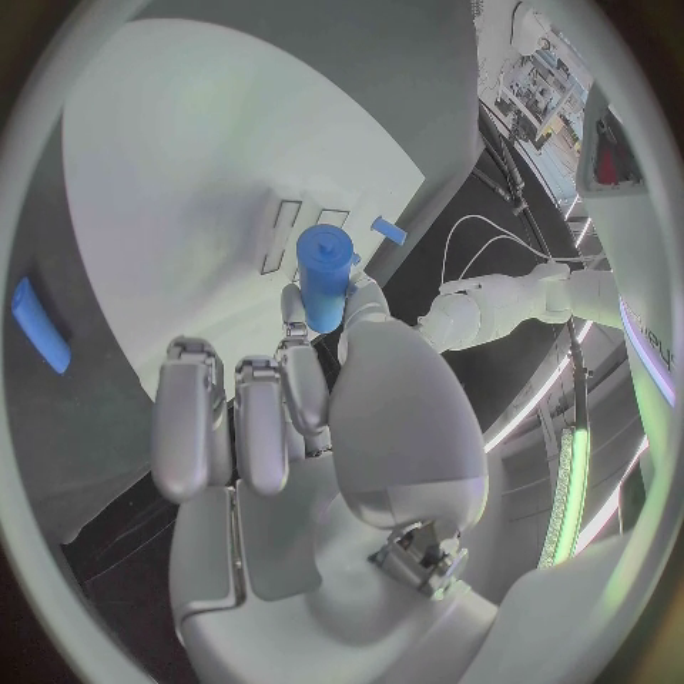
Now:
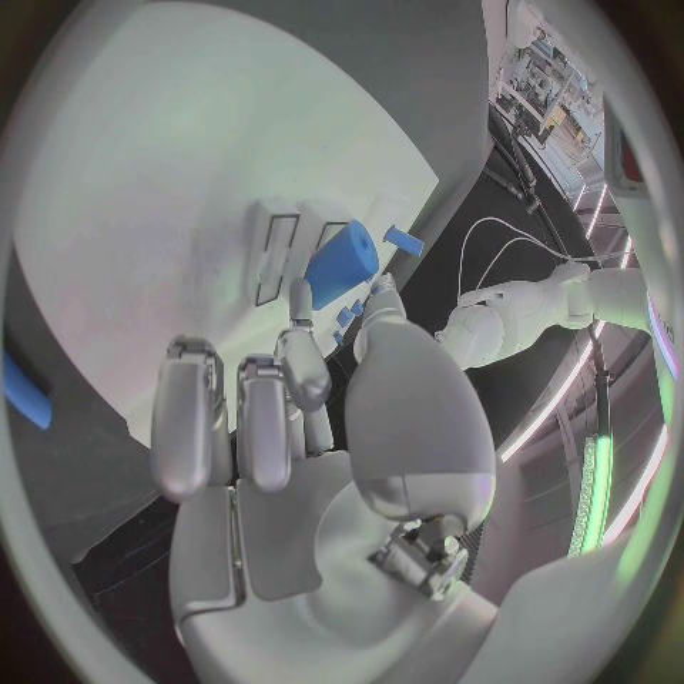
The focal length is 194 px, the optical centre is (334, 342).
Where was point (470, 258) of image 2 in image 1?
[454, 251]
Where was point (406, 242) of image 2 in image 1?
[393, 233]
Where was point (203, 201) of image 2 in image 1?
[230, 184]
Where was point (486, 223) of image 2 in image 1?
[471, 220]
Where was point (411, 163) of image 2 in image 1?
[397, 162]
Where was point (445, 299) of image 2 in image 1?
[428, 288]
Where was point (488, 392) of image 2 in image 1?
[468, 382]
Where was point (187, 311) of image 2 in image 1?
[204, 273]
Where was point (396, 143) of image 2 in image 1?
[385, 145]
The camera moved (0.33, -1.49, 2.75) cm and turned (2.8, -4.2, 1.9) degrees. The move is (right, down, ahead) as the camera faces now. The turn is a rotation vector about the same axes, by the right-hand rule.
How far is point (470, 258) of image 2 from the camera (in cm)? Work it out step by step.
Same point in image 1: (454, 251)
Lens distortion: too large to triangulate
Depth ≈ 57.2 cm
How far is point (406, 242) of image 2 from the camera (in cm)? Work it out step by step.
Same point in image 1: (393, 233)
Lens distortion: too large to triangulate
Depth ≈ 20.3 cm
